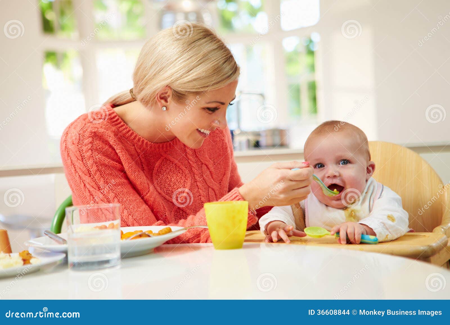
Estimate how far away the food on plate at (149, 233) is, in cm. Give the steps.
Edge pixels: (120, 236), (172, 231)
True size ≈ 11.3 cm
Size in the image = √((172 - 120)² + (236 - 231)²) = 52 px
Focal length ≈ 430 px
Distance = focal length × true size / size in the image = 430 × 11.3 / 52 = 93.4 cm
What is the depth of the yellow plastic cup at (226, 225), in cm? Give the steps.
Edge pixels: (226, 201), (226, 249)
True size ≈ 10.3 cm
Size in the image = 249 - 201 = 48 px
Distance = focal length × true size / size in the image = 430 × 10.3 / 48 = 92.3 cm
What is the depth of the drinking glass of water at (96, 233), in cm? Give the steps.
Edge pixels: (93, 204), (93, 269)
True size ≈ 11.7 cm
Size in the image = 269 - 204 = 65 px
Distance = focal length × true size / size in the image = 430 × 11.7 / 65 = 77.4 cm
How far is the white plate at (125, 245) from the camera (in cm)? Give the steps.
Edge pixels: (28, 248), (184, 232)
True size ≈ 32.0 cm
Size in the image = √((184 - 28)² + (248 - 232)²) = 157 px
Distance = focal length × true size / size in the image = 430 × 32.0 / 157 = 87.6 cm
